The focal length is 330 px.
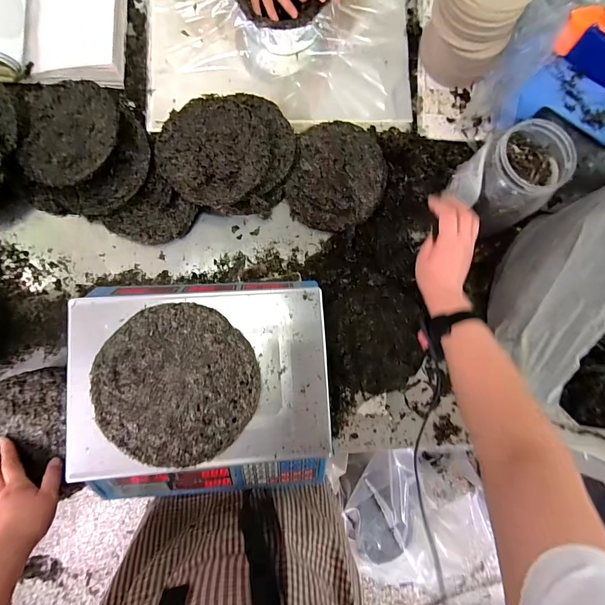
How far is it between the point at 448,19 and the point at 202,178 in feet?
1.716

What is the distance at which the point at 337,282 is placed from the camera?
64.6cm

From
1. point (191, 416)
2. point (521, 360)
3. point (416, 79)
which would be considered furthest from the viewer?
point (416, 79)

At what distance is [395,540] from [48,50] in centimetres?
143.2

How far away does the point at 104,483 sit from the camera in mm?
459

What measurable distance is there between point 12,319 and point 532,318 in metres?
0.875

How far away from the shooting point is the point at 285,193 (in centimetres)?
64.9

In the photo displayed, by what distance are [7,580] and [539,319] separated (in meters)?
0.755

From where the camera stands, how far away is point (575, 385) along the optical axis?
57.1cm

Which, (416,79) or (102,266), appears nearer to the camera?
(102,266)

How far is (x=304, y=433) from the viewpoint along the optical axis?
442mm

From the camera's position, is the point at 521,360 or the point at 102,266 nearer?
the point at 521,360

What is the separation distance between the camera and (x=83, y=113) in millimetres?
587

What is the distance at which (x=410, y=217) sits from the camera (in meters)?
0.666

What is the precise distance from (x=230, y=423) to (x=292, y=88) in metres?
0.693

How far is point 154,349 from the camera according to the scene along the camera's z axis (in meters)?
0.421

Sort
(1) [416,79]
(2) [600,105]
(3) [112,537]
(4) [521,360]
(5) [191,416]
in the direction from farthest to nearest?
(3) [112,537] → (1) [416,79] → (2) [600,105] → (4) [521,360] → (5) [191,416]

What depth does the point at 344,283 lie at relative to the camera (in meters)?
0.656

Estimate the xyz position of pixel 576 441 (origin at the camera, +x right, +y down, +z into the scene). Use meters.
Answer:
(0.420, 0.213, 0.509)

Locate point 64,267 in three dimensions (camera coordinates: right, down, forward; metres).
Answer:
(-0.447, -0.065, 0.622)

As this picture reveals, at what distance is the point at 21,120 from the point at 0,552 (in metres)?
0.664

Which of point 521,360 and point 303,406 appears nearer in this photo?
point 303,406

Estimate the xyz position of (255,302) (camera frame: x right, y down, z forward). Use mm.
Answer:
(-64, 0, 454)
